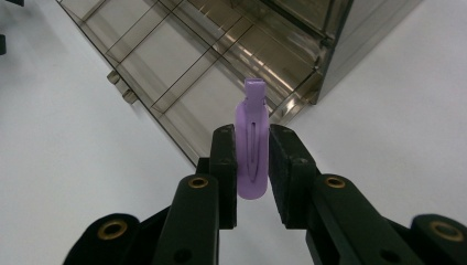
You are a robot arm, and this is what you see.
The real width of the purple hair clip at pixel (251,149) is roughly 0.5 in.
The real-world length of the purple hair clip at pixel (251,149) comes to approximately 1.8 in.
